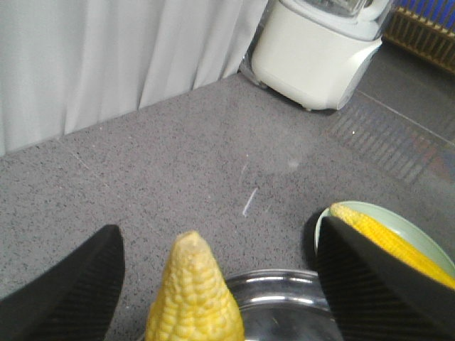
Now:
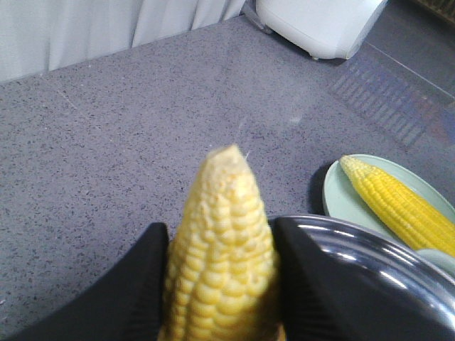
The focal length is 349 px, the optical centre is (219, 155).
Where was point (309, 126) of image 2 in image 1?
[303, 175]
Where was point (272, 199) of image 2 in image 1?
[267, 246]
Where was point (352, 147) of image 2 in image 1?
[344, 193]
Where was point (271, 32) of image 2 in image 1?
[266, 87]
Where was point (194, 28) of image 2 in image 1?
[195, 87]
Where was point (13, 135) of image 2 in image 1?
[32, 195]
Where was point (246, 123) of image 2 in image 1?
[242, 175]
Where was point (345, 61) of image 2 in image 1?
[336, 111]
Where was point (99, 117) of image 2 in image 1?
[108, 175]
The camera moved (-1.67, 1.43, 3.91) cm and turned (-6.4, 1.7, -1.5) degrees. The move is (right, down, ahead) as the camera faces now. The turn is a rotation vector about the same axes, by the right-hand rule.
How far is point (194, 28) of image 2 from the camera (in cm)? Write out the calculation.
In image 1: (195, 87)
Lens distortion: small
With the camera's turn undone = (195, 87) rotated by (6.4, -1.7, 1.5) degrees = (186, 44)
Shift in y = 44 - 28 = 16 px
Pixels from centre = 44 - 155 = -111 px
Depth = (focal length × move down - pixels from centre × move ahead) / shift = (349 × 1.43 - (-111) × 3.91) / 16 = (499.07 - (-434.01)) / 16 = 933.08 / 16 = 58.3 cm
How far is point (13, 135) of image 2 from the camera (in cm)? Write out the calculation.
In image 1: (32, 195)
Lens distortion: small
With the camera's turn undone = (32, 195) rotated by (6.4, -1.7, 1.5) degrees = (19, 151)
Shift in y = 151 - 135 = 16 px
Pixels from centre = 151 - 155 = -4 px
Depth = (focal length × move down - pixels from centre × move ahead) / shift = (349 × 1.43 - (-4) × 3.91) / 16 = (499.07 - (-15.64)) / 16 = 514.71 / 16 = 32.2 cm
